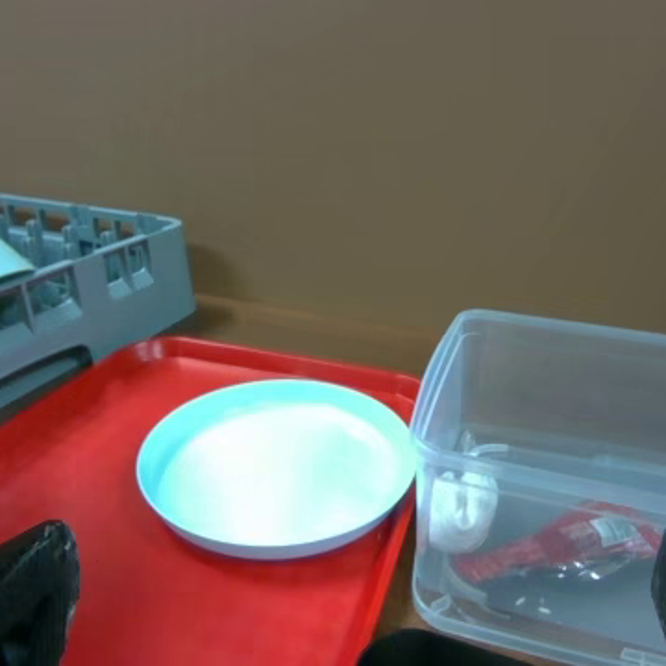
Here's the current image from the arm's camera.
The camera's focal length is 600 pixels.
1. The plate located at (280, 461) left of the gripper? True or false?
true
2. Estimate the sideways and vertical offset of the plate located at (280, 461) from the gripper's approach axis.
left: 6.2 centimeters / down: 18.5 centimeters
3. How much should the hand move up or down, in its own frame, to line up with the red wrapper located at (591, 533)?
down: 13.5 centimeters
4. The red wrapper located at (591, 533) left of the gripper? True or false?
false
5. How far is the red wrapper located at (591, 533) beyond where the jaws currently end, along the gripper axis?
approx. 14.8 centimeters
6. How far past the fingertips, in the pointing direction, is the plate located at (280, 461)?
approx. 27.1 centimeters
